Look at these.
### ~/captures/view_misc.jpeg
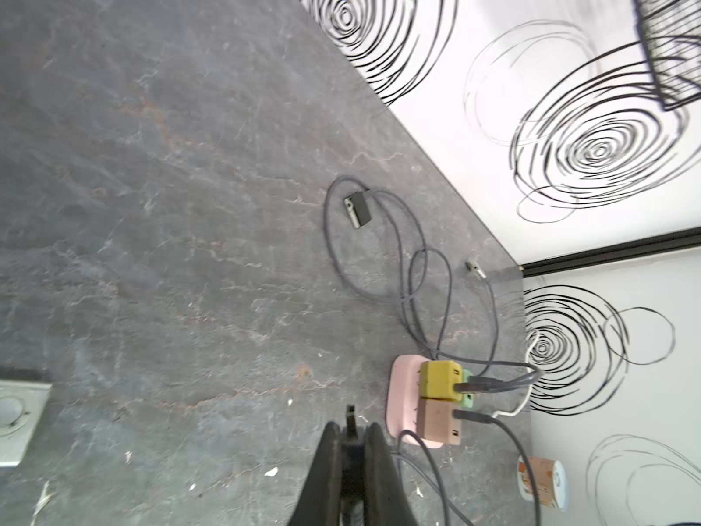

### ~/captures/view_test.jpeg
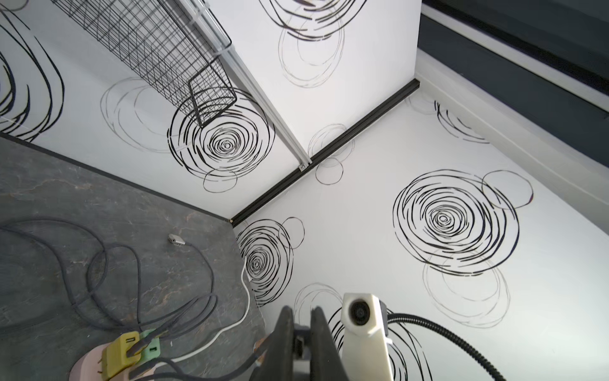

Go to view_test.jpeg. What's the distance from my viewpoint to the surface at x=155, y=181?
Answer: 64.5 cm
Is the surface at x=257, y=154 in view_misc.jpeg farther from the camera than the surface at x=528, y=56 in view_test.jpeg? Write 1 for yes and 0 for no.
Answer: 0
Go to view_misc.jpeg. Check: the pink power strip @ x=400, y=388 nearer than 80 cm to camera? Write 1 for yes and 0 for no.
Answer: 1
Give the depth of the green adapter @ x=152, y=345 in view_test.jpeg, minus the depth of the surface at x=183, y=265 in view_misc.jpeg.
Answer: 9.4 cm
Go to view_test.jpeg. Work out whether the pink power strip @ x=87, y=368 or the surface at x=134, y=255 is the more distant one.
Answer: the surface at x=134, y=255
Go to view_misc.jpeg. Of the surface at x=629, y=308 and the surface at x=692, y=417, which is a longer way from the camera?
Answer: the surface at x=629, y=308
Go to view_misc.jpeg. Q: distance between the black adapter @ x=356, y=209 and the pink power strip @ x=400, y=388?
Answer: 21.6 cm
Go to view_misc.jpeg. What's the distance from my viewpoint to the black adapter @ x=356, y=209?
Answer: 38.1 cm
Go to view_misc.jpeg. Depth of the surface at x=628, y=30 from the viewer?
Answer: 40.5 cm
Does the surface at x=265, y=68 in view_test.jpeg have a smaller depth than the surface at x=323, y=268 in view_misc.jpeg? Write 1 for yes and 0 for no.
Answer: 0
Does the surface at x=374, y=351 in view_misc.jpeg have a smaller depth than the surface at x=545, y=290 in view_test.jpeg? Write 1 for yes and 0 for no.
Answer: 1
